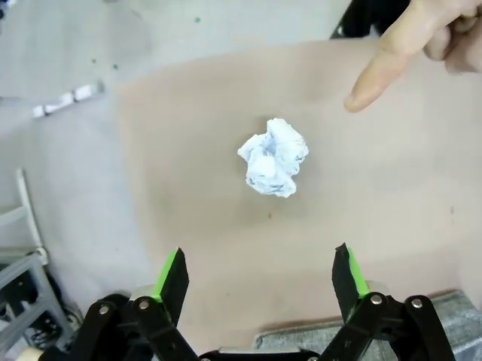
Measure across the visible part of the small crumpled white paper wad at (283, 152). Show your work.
Real span ≈ 5.4 cm
Edges: (250, 186), (301, 135)
Span in pixels = sqrt((301 - 250)^2 + (186 - 135)^2) = 72 px
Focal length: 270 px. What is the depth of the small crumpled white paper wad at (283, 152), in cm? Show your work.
Distance from the camera = focal length * real span / span in pixels = 270 * 5.4 / 72 = 20.2 cm
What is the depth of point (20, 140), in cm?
119.2
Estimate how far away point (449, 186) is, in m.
0.21
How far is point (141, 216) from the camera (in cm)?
24.7
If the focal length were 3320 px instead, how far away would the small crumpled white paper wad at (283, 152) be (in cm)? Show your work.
Distance from the camera = focal length * real span / span in pixels = 3320 * 5.4 / 72 = 249.0 cm
